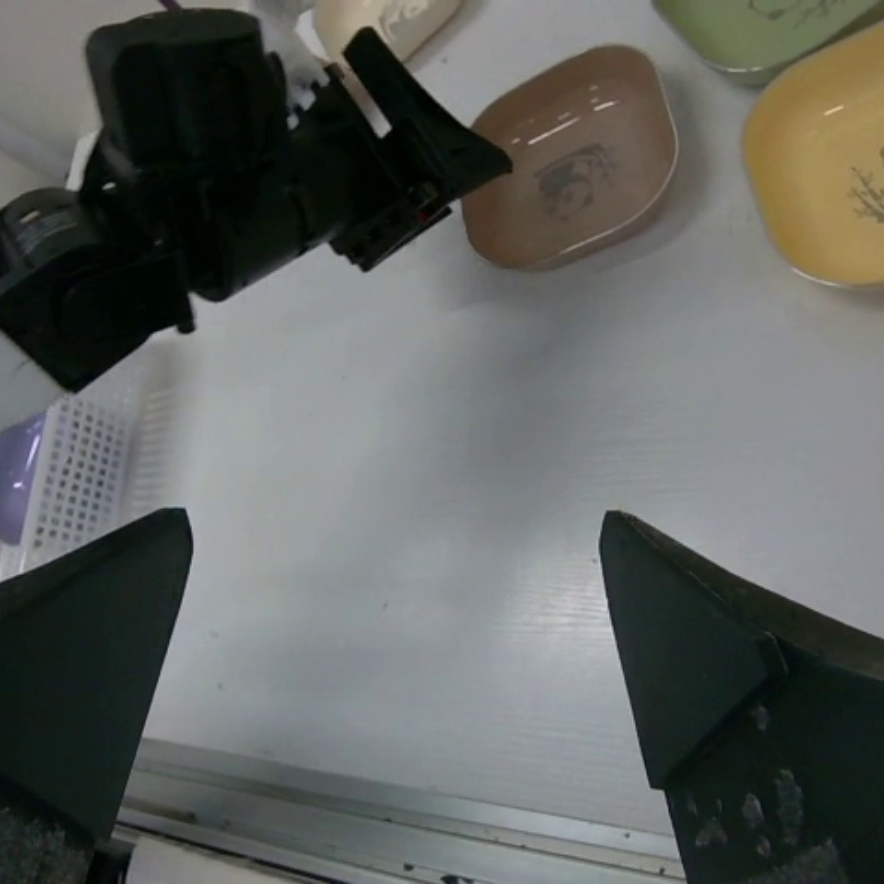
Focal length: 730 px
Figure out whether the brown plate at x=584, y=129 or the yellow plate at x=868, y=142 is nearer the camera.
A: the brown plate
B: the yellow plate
B: the yellow plate
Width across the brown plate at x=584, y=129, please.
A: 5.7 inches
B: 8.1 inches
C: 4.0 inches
A: 5.7 inches
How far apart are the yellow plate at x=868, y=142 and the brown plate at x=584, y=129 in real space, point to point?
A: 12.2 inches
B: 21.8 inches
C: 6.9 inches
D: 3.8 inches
C: 6.9 inches
